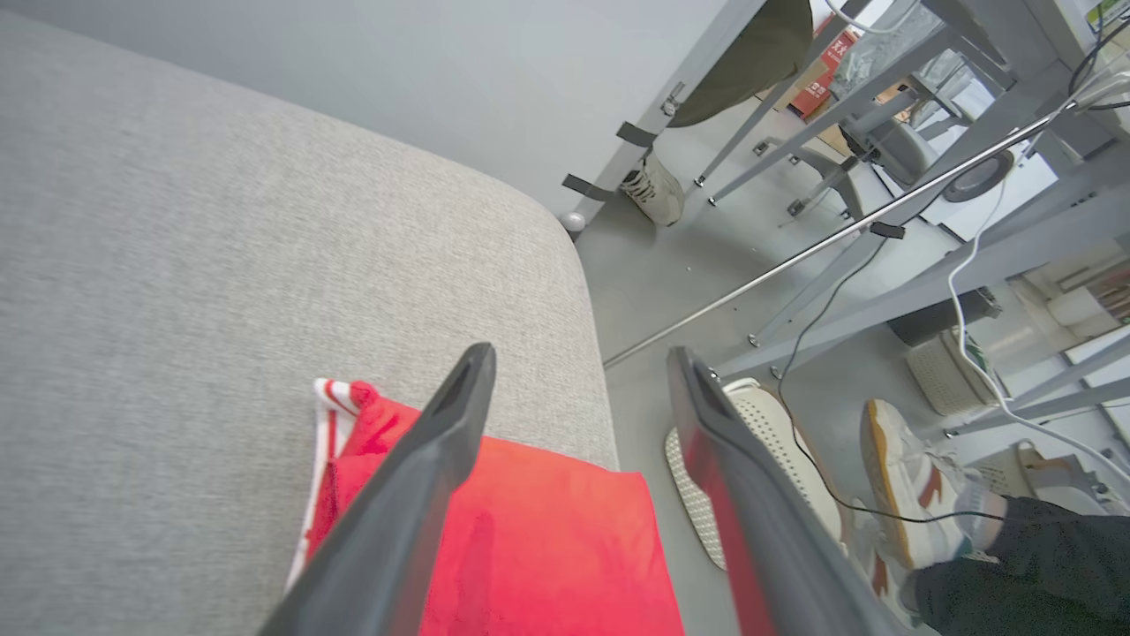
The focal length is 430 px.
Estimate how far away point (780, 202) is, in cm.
179.9
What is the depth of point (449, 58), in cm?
43.4
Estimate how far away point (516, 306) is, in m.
0.310
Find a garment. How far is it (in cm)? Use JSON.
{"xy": [959, 588], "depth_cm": 48.2}
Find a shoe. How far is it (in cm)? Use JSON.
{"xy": [649, 186], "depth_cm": 111.6}
